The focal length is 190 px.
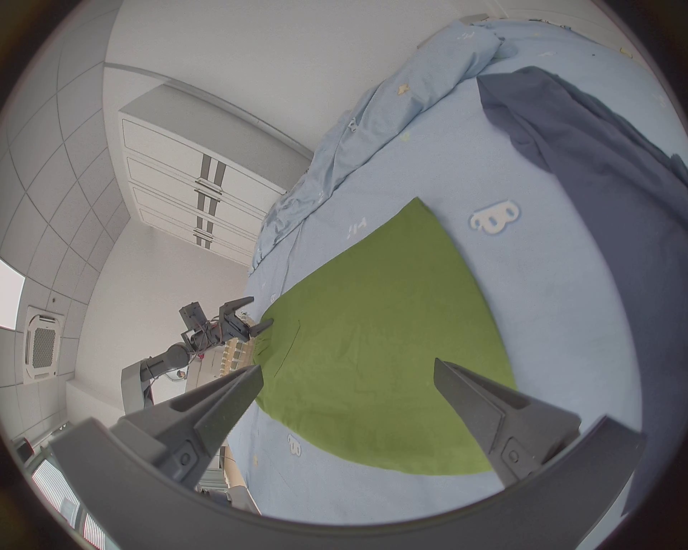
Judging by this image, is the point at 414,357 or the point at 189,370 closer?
the point at 414,357

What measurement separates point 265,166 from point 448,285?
4.666ft

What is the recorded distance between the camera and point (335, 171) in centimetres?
48.4

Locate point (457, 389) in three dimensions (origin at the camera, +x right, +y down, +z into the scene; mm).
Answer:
(49, 49, 65)

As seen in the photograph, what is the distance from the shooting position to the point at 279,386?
287 mm

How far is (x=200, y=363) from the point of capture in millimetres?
2427

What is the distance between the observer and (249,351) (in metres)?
0.498

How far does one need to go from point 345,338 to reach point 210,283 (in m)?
2.862

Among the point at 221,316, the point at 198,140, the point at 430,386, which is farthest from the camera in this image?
the point at 198,140

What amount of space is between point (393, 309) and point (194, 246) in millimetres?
2868

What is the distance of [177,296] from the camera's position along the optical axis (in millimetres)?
2179

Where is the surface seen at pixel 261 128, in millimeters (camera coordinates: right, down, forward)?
(-671, -1196, 1189)

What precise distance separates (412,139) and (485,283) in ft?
1.052

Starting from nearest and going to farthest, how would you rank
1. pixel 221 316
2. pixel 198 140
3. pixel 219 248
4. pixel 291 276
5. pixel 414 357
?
pixel 414 357, pixel 221 316, pixel 291 276, pixel 198 140, pixel 219 248

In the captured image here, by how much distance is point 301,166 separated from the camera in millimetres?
1364

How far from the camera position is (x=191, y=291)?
2.256 meters

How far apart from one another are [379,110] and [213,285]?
2877mm

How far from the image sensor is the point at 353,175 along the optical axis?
17.86 inches

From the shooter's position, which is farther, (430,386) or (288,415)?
(288,415)

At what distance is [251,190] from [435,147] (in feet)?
4.435

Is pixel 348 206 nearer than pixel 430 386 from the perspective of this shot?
No

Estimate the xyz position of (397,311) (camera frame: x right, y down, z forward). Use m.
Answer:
(0.059, 0.039, 0.196)

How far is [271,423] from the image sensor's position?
0.328m
